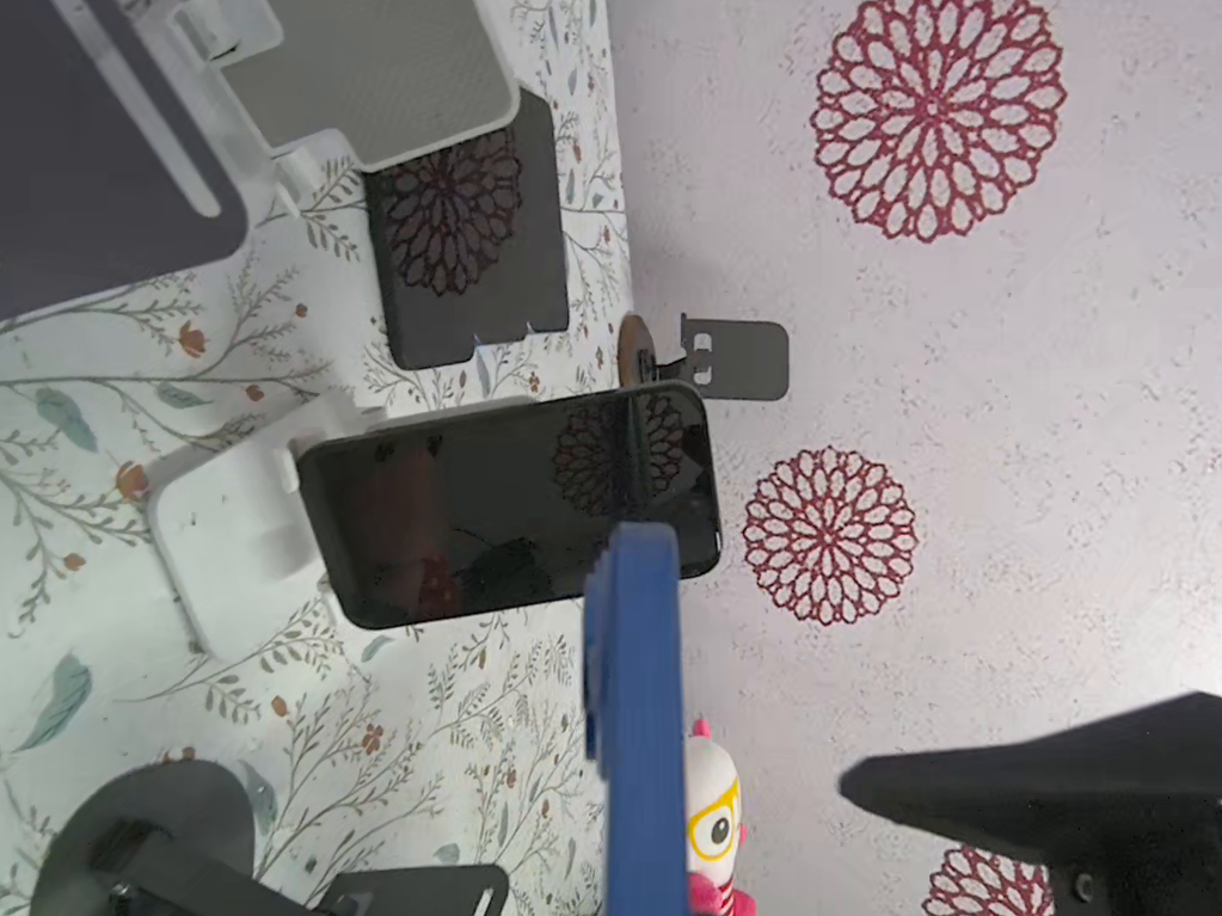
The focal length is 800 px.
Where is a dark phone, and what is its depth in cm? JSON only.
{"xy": [468, 510], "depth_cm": 29.0}
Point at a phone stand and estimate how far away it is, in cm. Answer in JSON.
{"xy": [149, 903], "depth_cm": 25.4}
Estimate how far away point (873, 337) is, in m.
0.757
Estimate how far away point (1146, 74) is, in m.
0.654
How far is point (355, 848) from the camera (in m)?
0.358
